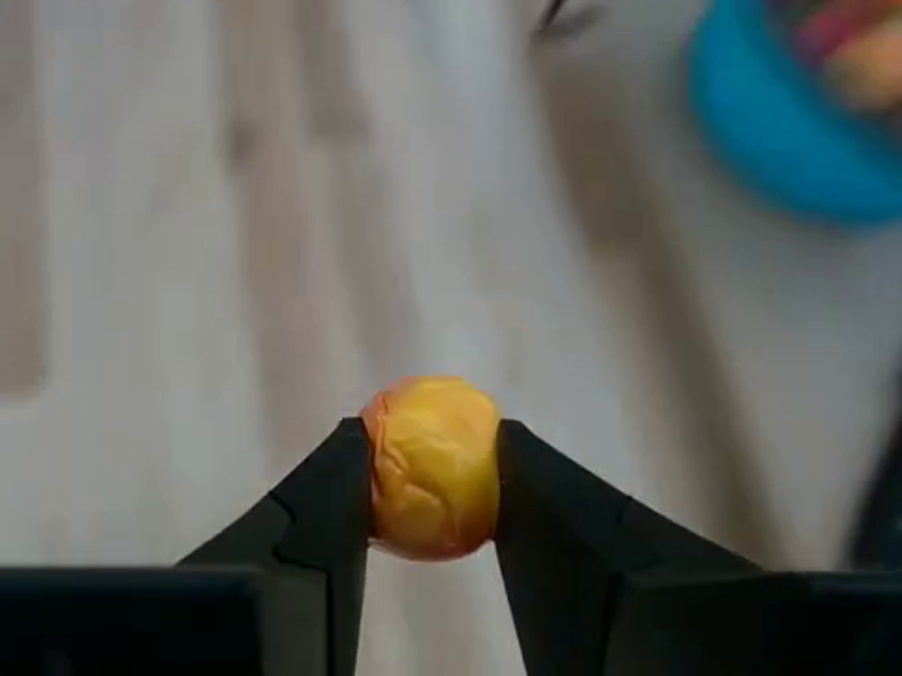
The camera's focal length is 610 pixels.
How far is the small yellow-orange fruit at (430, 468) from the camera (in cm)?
9.6
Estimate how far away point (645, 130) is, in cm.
29.6
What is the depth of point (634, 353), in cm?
31.2
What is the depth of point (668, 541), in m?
0.064
